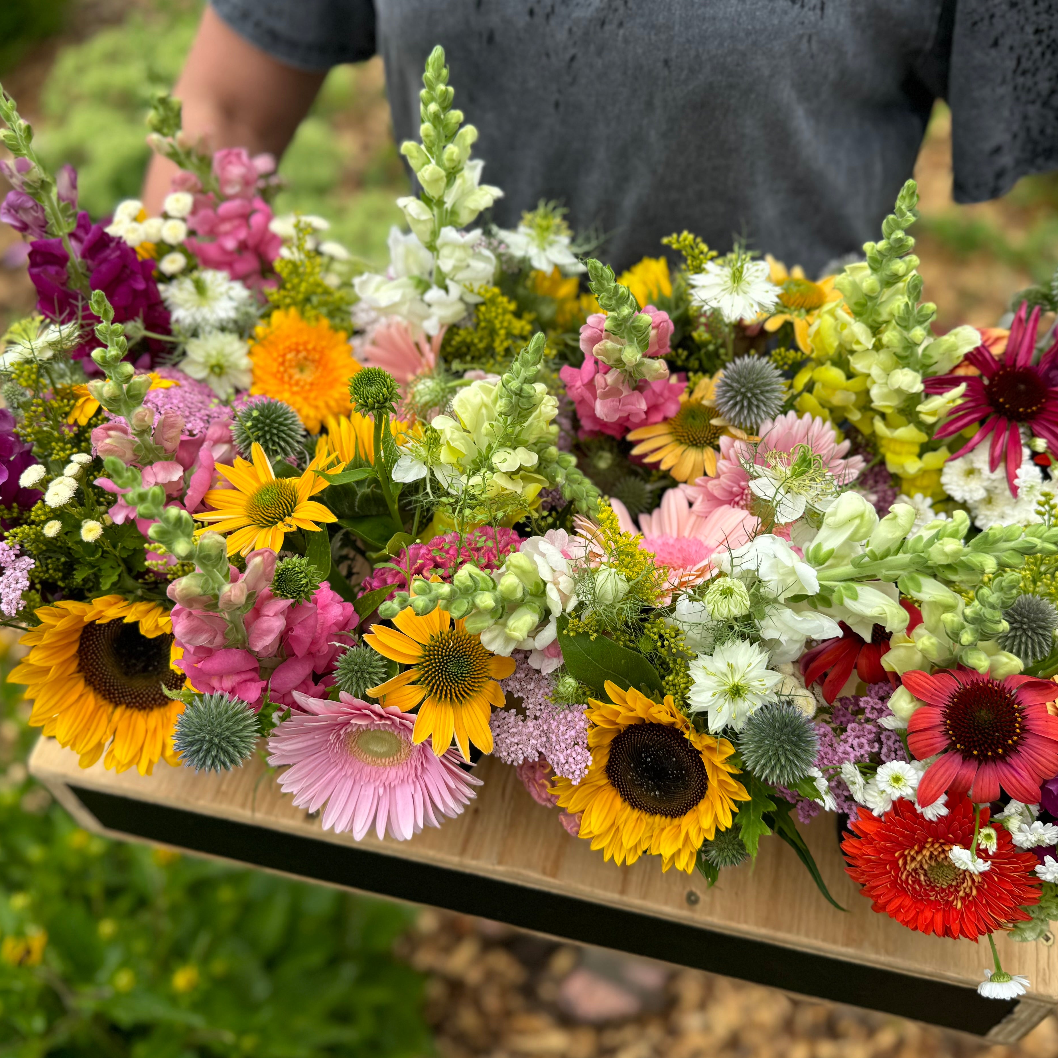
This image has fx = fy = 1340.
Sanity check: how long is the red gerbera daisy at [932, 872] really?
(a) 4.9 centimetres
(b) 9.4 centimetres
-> (b) 9.4 centimetres
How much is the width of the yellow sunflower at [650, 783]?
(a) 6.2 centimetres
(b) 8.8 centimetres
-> (b) 8.8 centimetres
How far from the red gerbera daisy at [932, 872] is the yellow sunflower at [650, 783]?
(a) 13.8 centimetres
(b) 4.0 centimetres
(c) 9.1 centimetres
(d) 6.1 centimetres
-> (a) 13.8 centimetres
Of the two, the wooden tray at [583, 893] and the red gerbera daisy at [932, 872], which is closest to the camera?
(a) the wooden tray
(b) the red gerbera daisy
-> (b) the red gerbera daisy
